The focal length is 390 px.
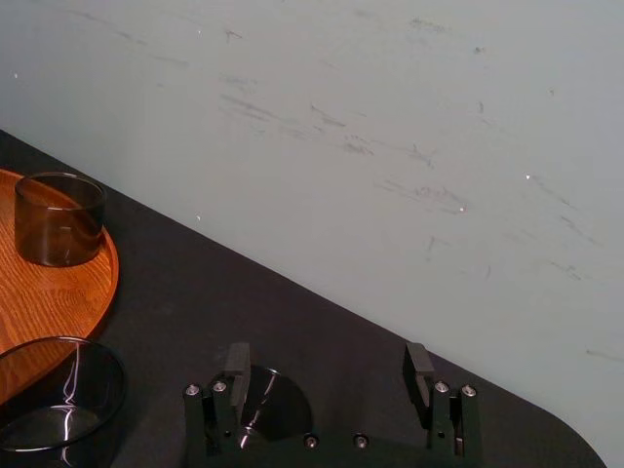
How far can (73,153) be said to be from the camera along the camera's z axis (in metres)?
0.50

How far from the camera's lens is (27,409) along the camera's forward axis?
0.22 metres

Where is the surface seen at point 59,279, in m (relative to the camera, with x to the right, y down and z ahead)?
(-0.212, 0.033, 0.317)

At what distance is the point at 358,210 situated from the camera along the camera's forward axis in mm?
407

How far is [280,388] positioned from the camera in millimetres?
244

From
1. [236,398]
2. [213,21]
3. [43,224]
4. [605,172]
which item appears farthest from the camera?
[213,21]

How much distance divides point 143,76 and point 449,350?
0.46 meters

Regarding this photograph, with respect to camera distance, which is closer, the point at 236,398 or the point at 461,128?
the point at 236,398

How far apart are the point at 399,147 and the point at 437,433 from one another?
28.7cm

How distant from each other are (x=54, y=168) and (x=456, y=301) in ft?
1.66

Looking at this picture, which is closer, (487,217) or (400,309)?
(487,217)

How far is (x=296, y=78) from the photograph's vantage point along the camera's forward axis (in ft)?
1.25

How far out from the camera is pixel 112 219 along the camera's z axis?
42.4cm

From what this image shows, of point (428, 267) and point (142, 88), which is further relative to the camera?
point (142, 88)

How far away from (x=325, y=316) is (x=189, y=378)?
0.16 meters

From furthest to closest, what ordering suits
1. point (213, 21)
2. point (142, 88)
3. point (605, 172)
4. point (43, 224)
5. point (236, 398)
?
point (142, 88) > point (213, 21) > point (605, 172) > point (43, 224) > point (236, 398)

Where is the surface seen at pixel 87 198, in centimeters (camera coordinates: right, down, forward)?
(-21.1, -3.9, 35.4)

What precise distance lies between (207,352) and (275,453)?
0.676 feet

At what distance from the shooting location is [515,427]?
36.7cm

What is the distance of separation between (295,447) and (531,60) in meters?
0.35

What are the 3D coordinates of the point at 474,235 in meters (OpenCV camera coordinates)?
(0.160, -0.005, 0.382)

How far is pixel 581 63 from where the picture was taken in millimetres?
311

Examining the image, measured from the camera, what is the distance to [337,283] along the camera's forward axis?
1.451 feet
